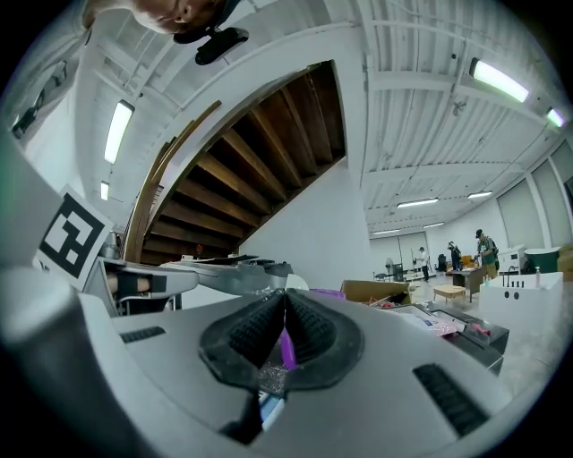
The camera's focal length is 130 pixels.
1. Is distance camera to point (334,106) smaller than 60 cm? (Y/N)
N
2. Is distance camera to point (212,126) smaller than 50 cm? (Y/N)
N
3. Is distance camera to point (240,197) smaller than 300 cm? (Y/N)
Y
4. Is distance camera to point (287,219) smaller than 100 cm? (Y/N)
N
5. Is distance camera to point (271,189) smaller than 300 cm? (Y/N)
Y
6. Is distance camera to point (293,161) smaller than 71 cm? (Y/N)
N
